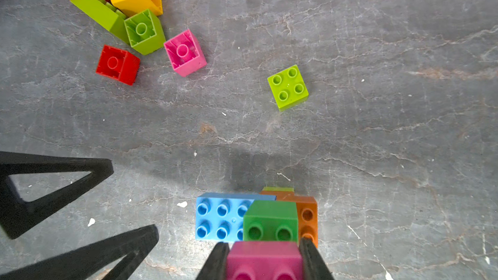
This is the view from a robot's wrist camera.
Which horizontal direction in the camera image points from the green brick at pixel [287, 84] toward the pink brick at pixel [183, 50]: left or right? left
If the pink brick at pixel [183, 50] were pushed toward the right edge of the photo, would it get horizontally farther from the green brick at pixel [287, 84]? no
